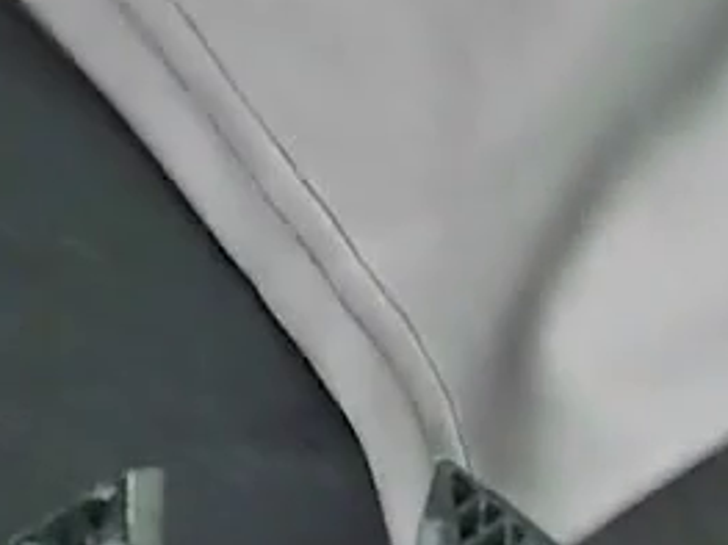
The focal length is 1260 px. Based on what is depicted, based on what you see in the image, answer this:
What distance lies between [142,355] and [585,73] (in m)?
0.09

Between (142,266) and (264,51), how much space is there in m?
0.04

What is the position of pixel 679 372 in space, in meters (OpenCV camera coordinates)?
(0.055, 0.018, 0.227)

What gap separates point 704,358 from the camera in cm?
22.7

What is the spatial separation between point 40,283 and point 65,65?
0.04 meters

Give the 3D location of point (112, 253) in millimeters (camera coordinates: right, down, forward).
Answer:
(-42, -3, 210)

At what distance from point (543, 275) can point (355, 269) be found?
0.03m

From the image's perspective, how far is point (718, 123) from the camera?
0.22 m

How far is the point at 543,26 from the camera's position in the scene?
0.702ft

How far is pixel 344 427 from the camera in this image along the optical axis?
226 millimetres

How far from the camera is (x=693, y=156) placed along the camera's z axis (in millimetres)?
222

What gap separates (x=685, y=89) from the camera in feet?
0.72

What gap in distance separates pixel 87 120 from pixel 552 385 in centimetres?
9.3

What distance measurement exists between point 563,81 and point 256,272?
61 millimetres

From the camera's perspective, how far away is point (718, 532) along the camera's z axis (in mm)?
240

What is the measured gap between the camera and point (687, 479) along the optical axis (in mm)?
236

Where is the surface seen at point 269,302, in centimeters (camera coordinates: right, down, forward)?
(-1.6, 0.5, 21.7)

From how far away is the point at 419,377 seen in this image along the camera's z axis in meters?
0.23
